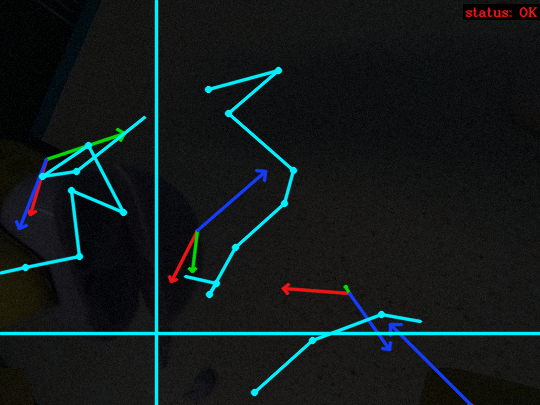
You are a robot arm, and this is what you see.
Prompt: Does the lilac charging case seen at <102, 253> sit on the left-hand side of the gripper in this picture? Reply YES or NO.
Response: YES

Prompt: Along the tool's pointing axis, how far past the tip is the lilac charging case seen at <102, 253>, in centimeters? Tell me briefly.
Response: Approx. 2.5 cm.

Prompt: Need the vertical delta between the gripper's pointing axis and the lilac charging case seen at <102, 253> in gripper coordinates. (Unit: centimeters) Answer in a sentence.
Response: It's 2.0 cm up.

